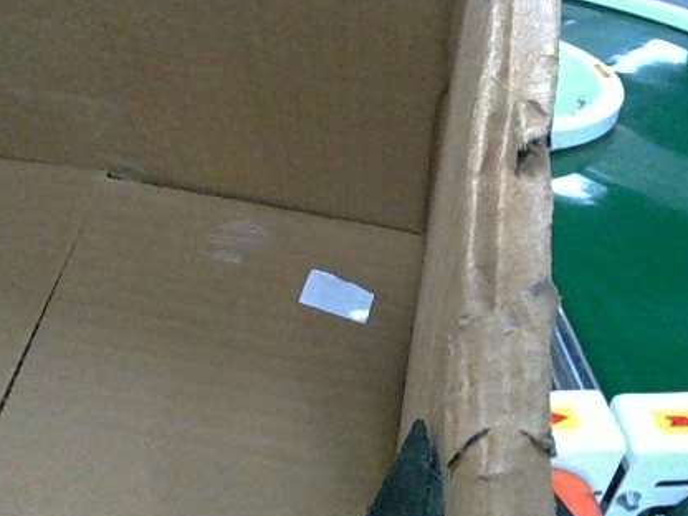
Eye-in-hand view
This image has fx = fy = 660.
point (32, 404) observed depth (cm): 26.8
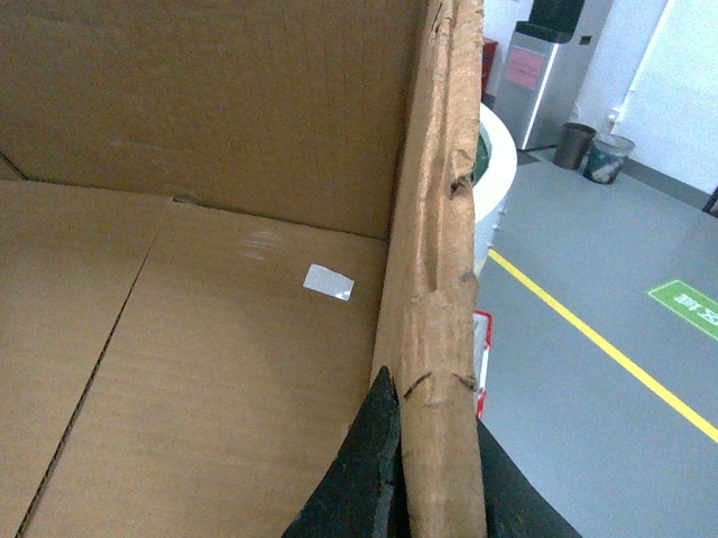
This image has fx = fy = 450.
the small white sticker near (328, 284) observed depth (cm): 28.6
